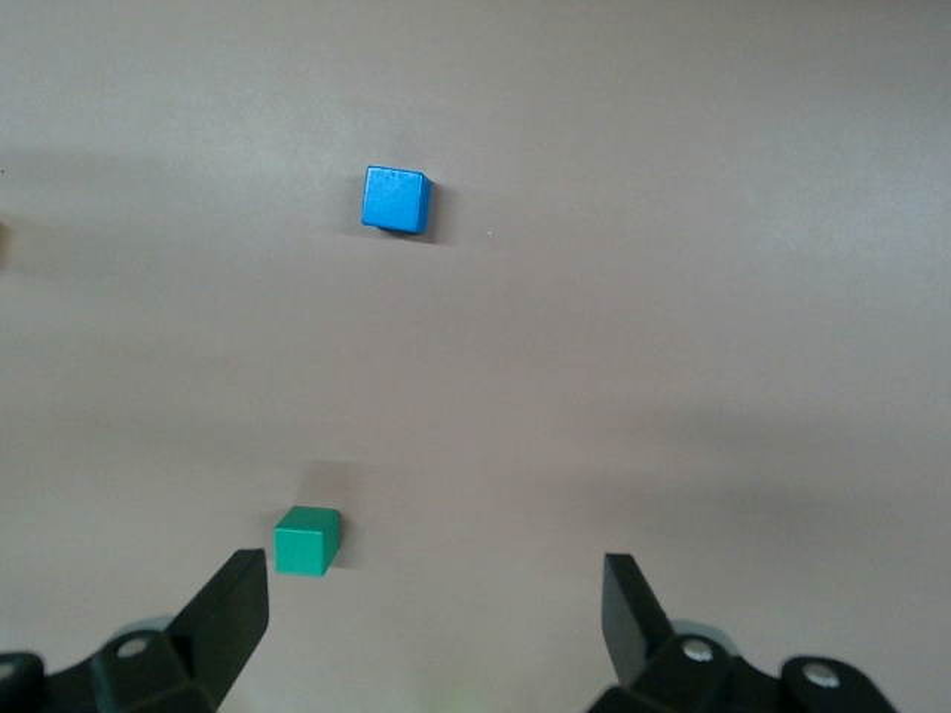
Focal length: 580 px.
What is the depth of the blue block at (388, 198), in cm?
48.2
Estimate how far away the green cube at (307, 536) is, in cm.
57.1
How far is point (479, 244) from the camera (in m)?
0.540
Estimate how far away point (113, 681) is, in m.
0.097
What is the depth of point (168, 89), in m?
0.527
